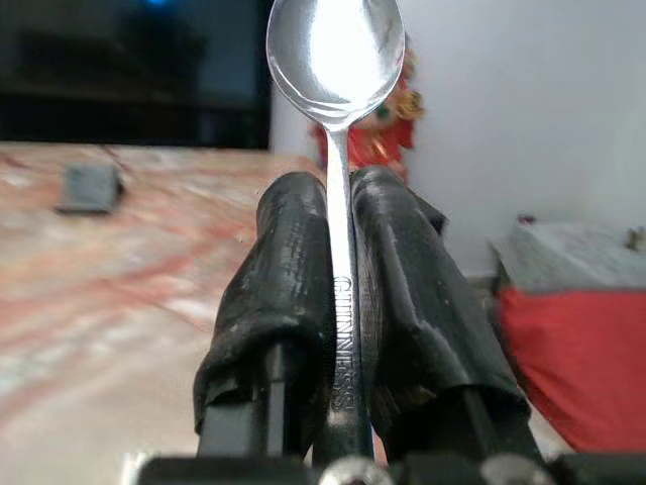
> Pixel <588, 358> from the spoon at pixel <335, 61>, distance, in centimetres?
55.6 cm.
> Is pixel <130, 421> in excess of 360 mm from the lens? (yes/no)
No.
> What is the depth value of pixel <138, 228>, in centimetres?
43.6 cm.
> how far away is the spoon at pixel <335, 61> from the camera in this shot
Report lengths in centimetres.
11.4 cm.
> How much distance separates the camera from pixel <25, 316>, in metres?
0.293 m.
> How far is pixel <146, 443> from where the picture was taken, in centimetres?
21.6 cm.
